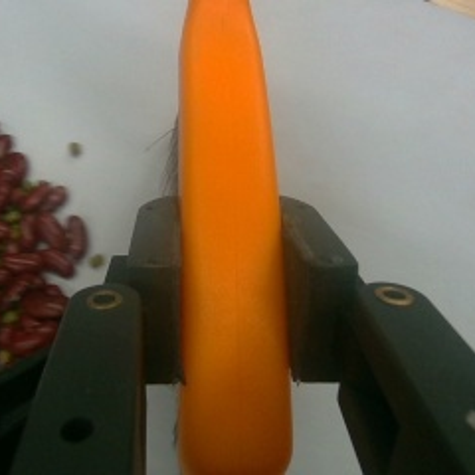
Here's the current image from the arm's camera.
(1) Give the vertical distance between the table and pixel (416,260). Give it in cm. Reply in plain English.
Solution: It's 0.0 cm up.
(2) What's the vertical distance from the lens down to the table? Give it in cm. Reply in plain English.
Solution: It's 15.4 cm up.
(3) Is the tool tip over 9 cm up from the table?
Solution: nope
